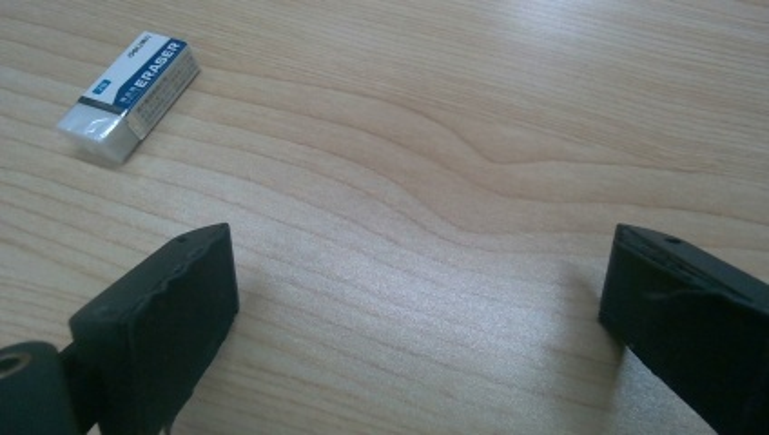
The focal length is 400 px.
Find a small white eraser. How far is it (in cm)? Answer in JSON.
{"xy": [107, 122], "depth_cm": 11.1}
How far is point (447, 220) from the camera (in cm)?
10.9
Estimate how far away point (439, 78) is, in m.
0.133
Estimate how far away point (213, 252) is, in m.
0.076
